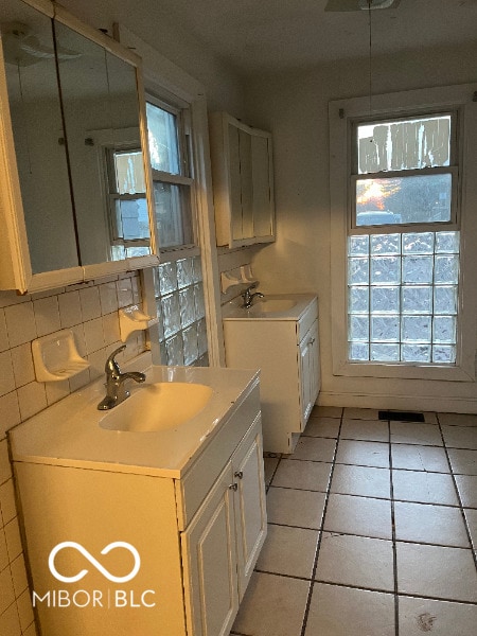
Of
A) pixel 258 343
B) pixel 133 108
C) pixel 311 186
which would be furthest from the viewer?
pixel 311 186

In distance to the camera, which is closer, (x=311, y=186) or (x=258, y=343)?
(x=258, y=343)

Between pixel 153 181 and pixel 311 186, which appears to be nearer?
pixel 153 181

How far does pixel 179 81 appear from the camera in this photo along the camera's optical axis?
224 centimetres

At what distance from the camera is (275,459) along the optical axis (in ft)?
9.29

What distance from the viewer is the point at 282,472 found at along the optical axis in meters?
2.69

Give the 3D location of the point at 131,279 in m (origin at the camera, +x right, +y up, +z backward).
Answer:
(-0.44, 0.16, -1.93)

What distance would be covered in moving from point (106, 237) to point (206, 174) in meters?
1.17

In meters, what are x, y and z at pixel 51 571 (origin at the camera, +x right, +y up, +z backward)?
(-0.53, -0.72, -1.32)

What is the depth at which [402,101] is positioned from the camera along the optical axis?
3.04 metres

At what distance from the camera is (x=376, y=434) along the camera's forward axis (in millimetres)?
3104

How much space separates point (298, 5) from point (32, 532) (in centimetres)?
248

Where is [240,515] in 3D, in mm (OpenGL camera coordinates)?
(6, -694, -1635)

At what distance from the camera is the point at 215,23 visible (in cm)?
239

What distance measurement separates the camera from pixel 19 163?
1.15 metres

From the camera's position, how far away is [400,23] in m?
2.54

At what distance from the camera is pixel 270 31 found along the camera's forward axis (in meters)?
2.54

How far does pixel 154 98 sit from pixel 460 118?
2.03 meters

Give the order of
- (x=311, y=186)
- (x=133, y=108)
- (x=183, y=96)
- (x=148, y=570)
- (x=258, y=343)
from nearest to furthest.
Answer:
(x=148, y=570)
(x=133, y=108)
(x=183, y=96)
(x=258, y=343)
(x=311, y=186)

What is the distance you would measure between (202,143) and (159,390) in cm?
144

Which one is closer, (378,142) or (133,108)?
(133,108)

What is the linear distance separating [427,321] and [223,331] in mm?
1516

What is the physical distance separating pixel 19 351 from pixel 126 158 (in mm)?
762
